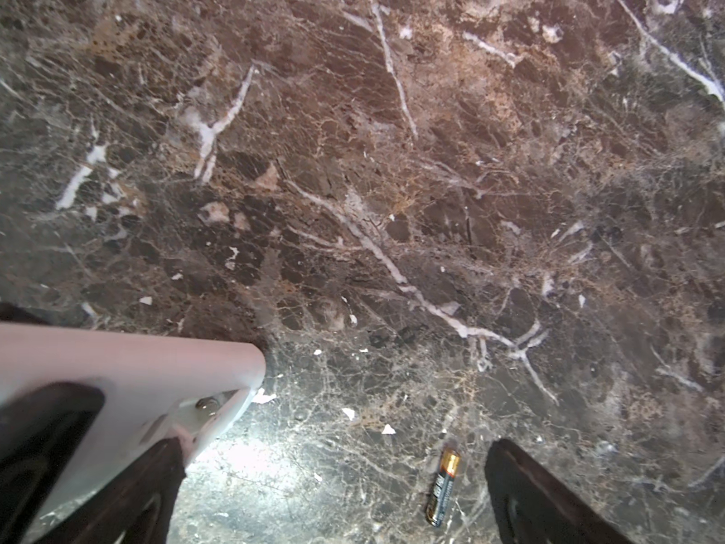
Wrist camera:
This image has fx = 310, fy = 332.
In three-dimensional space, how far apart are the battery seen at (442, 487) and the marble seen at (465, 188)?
18.0 centimetres
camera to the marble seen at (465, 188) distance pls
21.3 centimetres
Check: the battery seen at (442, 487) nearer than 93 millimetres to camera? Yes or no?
No
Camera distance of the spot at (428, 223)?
20.5 centimetres
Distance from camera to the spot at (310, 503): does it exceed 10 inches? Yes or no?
No
